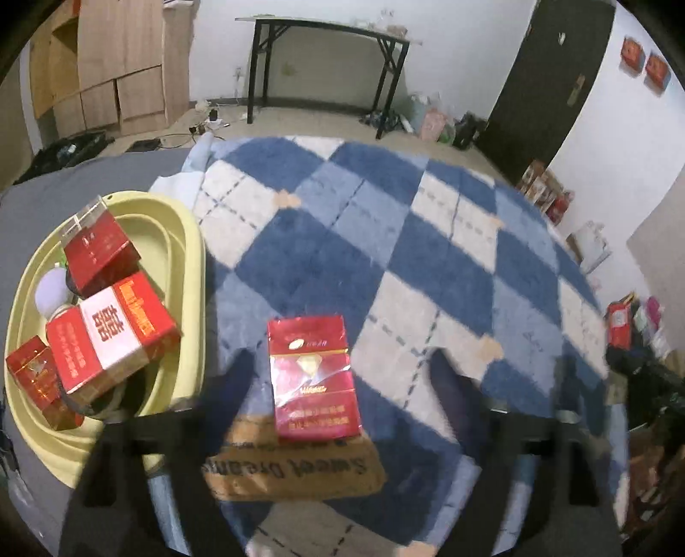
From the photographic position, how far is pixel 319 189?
285 millimetres

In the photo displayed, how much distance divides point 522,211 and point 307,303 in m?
0.395

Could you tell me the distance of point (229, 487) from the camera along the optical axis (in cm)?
12.8

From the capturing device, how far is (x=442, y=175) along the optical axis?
14.11 inches

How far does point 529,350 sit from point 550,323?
6.4cm

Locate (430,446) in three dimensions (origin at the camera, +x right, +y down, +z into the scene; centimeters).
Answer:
(6.9, 12.6, 16.9)

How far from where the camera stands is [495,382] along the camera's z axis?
20.4 centimetres

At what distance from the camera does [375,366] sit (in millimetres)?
199

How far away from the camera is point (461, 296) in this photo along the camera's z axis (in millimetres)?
246

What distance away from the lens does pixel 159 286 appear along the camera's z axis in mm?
190

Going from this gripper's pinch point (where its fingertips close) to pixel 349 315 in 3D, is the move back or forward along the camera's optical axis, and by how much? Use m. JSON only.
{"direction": "forward", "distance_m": 0.086}

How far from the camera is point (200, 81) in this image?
1280 mm

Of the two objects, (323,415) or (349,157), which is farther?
(349,157)

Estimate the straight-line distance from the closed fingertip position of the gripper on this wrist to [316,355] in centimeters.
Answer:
4.8

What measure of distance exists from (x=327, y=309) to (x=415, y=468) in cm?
14.7

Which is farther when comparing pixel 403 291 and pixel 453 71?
pixel 453 71

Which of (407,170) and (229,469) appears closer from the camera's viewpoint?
(229,469)

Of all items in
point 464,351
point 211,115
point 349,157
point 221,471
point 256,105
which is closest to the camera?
point 221,471

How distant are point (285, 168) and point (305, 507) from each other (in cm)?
33.8

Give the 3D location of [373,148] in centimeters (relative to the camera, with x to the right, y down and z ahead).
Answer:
(4.9, -20.4, 35.6)

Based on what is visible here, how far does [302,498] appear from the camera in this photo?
0.135 m

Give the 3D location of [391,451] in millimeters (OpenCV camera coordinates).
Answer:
(37, 123, 164)

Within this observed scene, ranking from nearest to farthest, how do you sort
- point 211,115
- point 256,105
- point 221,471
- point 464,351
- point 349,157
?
point 221,471 → point 464,351 → point 349,157 → point 211,115 → point 256,105

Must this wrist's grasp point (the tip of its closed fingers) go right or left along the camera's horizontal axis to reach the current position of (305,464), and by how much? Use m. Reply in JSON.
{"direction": "left", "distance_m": 0.025}

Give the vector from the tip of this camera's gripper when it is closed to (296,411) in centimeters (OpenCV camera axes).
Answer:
(-2.8, 4.6, 2.2)

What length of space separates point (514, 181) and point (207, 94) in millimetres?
2413

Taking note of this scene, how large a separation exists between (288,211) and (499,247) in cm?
26.4
